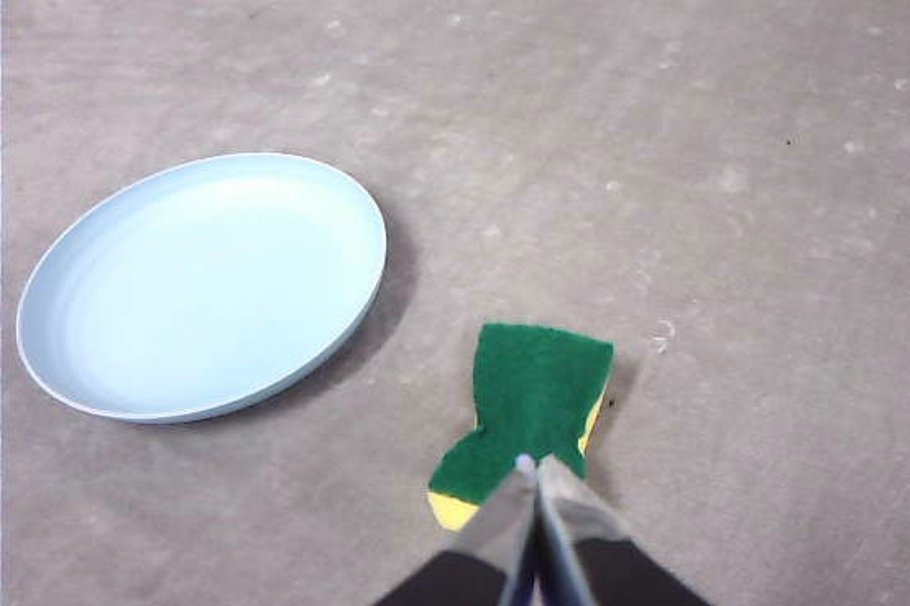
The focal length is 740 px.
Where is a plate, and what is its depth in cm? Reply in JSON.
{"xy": [206, 284], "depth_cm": 44.0}
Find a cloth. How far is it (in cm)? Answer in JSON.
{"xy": [529, 403], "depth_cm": 33.7}
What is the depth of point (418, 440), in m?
0.370
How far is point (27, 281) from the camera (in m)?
0.455
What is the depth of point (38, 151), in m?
0.538
